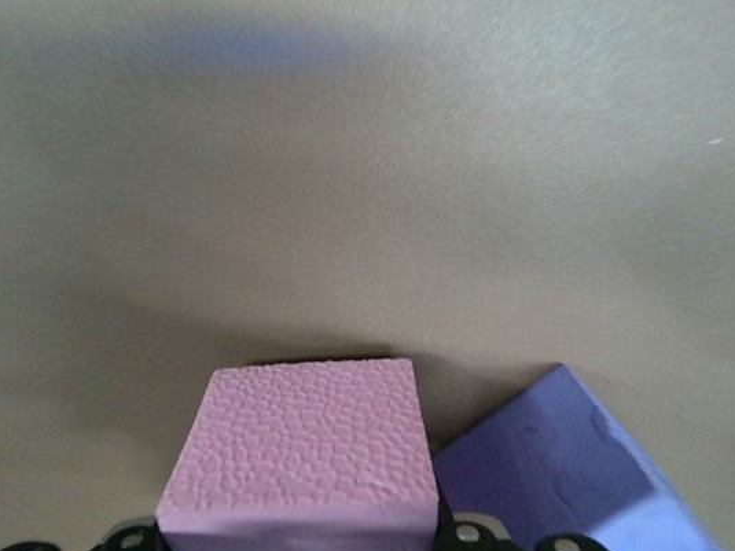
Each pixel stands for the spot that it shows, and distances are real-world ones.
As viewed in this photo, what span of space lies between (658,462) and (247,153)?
17.6 cm

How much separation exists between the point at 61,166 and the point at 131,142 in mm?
22

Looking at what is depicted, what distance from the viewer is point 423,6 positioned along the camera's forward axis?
136 millimetres

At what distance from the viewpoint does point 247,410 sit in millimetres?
140

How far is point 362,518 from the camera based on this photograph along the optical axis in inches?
4.30

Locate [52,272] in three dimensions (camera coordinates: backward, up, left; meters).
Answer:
(-0.160, 0.001, 0.097)

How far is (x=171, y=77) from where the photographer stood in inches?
5.52

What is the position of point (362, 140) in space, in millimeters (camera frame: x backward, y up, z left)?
(-147, 37, 2)

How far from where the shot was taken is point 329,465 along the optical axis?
0.118 meters

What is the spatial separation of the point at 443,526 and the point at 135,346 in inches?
4.38

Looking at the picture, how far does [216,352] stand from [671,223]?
144 mm

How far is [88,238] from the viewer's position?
0.511 feet

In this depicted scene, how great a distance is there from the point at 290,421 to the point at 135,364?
6.9 cm

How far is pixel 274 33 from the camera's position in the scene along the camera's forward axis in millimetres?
137

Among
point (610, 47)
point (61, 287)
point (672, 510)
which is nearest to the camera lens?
point (672, 510)

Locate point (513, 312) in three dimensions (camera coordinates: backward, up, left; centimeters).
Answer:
(-16.8, -1.2, -4.5)

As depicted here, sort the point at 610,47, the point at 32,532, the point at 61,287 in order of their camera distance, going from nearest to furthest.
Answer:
the point at 610,47 < the point at 61,287 < the point at 32,532

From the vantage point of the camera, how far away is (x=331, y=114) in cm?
14.5

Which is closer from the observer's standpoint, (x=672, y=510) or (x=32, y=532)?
(x=672, y=510)

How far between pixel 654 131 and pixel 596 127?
1.6cm

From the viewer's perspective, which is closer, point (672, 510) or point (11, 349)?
point (672, 510)

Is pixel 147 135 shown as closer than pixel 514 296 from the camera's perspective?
Yes

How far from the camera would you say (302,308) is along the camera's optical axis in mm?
166
